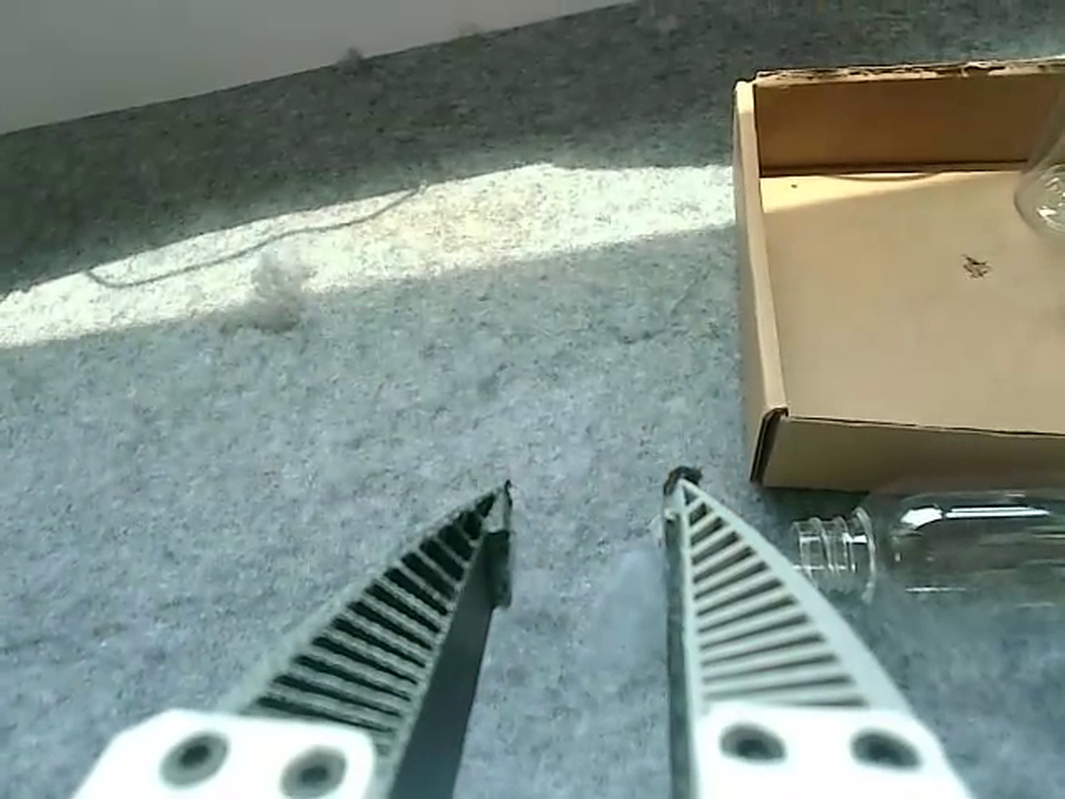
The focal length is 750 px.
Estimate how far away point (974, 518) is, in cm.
18.9
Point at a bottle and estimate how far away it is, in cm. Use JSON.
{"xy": [929, 541], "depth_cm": 19.0}
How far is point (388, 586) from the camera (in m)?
0.109
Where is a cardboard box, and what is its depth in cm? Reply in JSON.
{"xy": [904, 300], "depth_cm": 26.3}
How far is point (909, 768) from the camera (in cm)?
7.2
